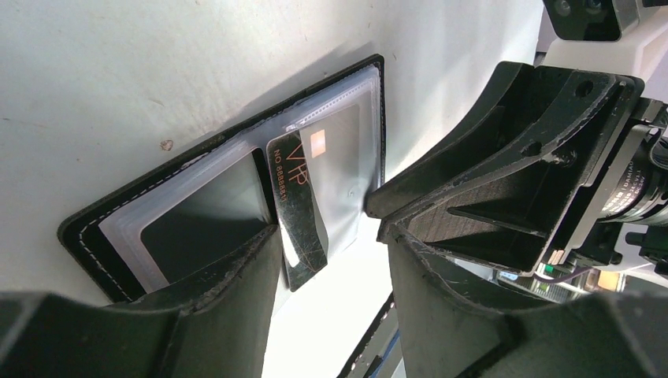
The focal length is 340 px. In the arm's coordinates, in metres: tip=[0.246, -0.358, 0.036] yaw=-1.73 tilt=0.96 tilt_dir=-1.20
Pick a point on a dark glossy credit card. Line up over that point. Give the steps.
Dark glossy credit card: at (298, 213)
Where the gripper would land: (303, 218)
Offset right in the image: about -0.004 m
Offset up in the image: about 0.004 m
Image right, in the arm's axes = (cos(yaw), sin(yaw)) = (cos(-1.73), sin(-1.73)) = (-0.159, -0.987)
Image up, in the arm's axes = (-sin(yaw), cos(yaw)) = (0.987, -0.159)
Move = offset right * image right + offset up * image up = -0.004 * (-0.159, -0.987) + 0.004 * (0.987, -0.159) = (0.005, 0.003) m
New position = tip + move = (0.246, -0.358) + (0.005, 0.003) = (0.251, -0.355) m
Distance to move = sqrt(0.005^2 + 0.003^2) = 0.006 m
Already lined up (within 0.02 m)? 0.006 < 0.02, so yes
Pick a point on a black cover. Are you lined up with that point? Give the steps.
Black cover: at (86, 236)
Where the gripper would land: (303, 218)
Offset right in the image: about -0.079 m
Offset up in the image: about 0.028 m (measured in the arm's xy plane; from this camera angle, the point appears below the landing spot)
Image right, in the arm's axes = (cos(yaw), sin(yaw)) = (cos(-1.73), sin(-1.73)) = (-0.159, -0.987)
Image up, in the arm's axes = (-sin(yaw), cos(yaw)) = (0.987, -0.159)
Move = offset right * image right + offset up * image up = -0.079 * (-0.159, -0.987) + 0.028 * (0.987, -0.159) = (0.040, 0.074) m
New position = tip + move = (0.246, -0.358) + (0.040, 0.074) = (0.286, -0.284) m
Distance to move = sqrt(0.040^2 + 0.074^2) = 0.084 m
Lined up (within 0.02 m)? 0.084 >= 0.02, so no
